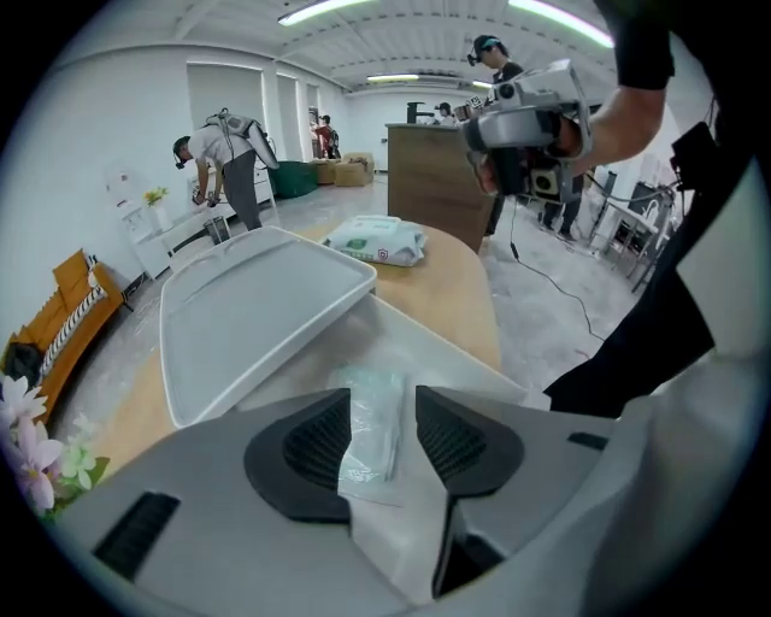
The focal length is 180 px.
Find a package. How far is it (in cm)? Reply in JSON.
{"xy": [392, 241], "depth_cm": 30.7}
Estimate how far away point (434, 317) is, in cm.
24.8
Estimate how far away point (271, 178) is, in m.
2.466
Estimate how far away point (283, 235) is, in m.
0.246
